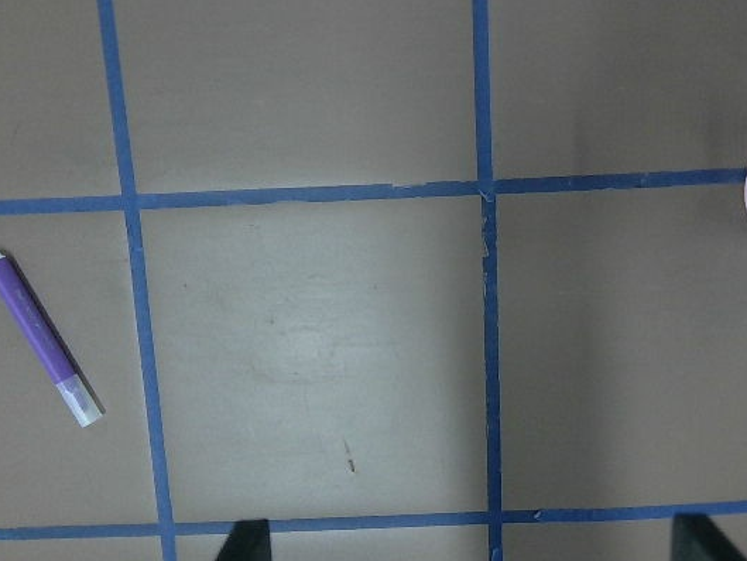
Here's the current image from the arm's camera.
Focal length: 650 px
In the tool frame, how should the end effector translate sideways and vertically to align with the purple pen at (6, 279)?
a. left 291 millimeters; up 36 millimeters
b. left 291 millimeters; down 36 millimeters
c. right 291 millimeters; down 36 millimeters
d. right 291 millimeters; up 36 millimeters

a

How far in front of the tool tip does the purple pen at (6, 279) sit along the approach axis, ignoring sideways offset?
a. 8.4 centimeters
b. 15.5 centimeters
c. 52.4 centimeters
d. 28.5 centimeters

d

